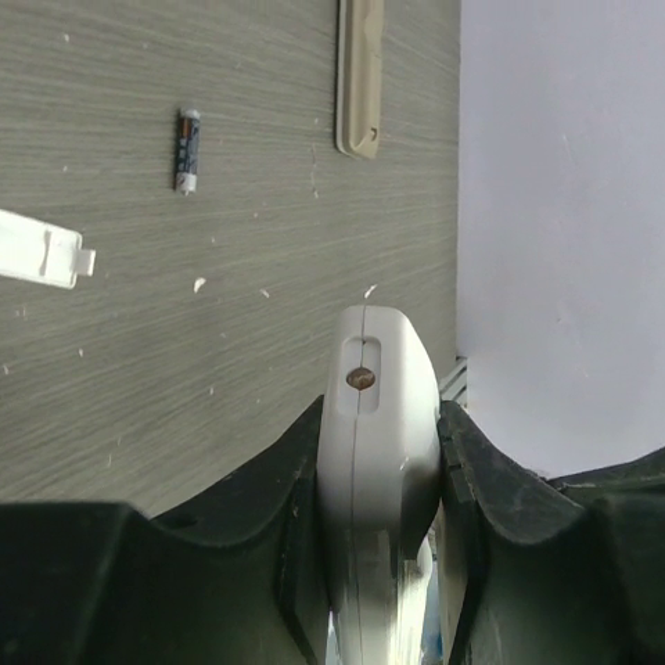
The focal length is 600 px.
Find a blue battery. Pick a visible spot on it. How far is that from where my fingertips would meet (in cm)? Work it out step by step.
Where the fingertips would meet: at (380, 408), depth: about 14.9 cm
Blue battery: at (187, 117), depth: about 30.4 cm
Ahead = object depth - fingertip depth = 30.4 - 14.9 = 15.5 cm
Right of the fingertips: about -10.2 cm
Down from the fingertips: about -12.9 cm
Straight-line distance = sqrt(ahead^2 + right^2 + down^2) = sqrt(15.5^2 + (-10.2)^2 + (-12.9)^2) = 22.6 cm
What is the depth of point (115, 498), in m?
0.287
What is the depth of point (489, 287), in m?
0.821
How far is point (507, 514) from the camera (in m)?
0.074
